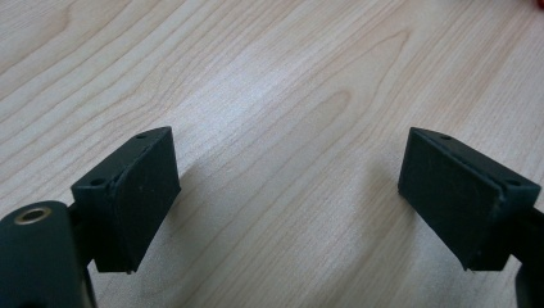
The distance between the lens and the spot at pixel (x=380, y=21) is thirteen centimetres.
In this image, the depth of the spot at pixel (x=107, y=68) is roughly twelve centimetres.
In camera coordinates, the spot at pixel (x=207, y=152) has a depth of ten centimetres.
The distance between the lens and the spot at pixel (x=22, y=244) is four centimetres.
